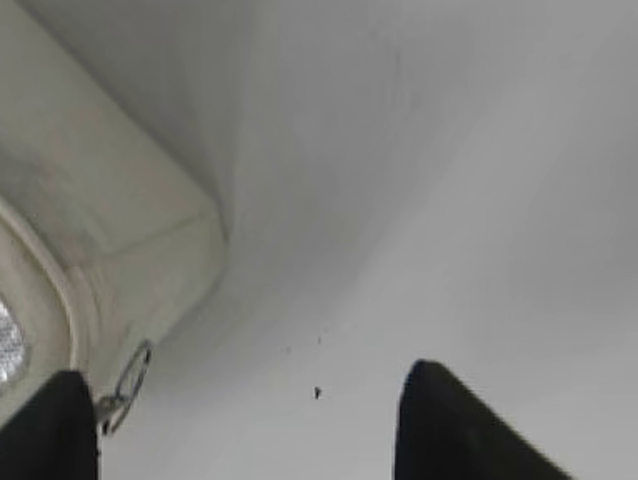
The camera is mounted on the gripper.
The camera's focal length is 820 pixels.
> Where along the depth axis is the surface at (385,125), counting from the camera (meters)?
About 0.301 m.
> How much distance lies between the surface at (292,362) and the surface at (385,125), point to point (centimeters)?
About 9.7 cm.
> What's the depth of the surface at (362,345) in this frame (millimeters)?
About 312 mm.
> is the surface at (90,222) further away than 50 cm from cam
No.
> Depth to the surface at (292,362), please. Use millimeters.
About 316 mm.
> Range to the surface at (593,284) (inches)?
About 11.8 in.
